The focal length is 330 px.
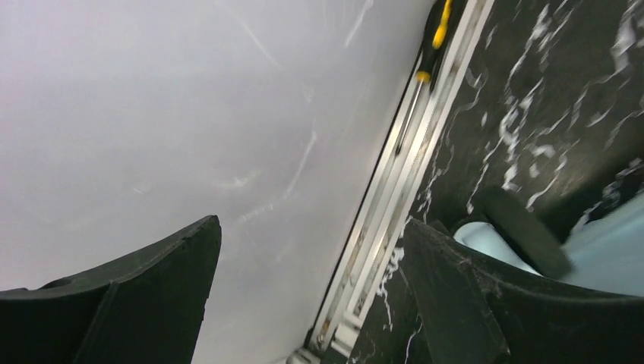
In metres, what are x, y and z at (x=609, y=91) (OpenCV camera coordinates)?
(0.261, -0.084, 0.288)

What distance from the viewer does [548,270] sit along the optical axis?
9.41 inches

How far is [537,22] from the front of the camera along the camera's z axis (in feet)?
1.035

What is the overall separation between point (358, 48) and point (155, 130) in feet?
0.630

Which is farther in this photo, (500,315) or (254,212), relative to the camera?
(254,212)

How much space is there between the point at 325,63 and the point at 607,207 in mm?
277

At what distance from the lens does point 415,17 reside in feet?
1.180

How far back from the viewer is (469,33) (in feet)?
1.157

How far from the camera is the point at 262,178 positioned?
0.770 ft

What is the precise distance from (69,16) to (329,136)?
213 mm

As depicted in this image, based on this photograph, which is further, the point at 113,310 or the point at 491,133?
the point at 491,133

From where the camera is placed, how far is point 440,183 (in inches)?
14.01

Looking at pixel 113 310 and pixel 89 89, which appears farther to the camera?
pixel 89 89

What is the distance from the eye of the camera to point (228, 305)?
0.864 ft

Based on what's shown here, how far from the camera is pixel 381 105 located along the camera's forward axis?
0.377m

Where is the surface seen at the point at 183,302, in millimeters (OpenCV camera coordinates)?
(-44, 39, 109)

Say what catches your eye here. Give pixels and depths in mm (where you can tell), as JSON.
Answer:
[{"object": "yellow-and-black screwdriver", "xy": [434, 45], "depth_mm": 389}, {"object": "white wall", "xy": [190, 114], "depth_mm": 162}, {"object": "luggage", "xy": [608, 254]}]

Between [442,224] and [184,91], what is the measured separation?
0.294 m
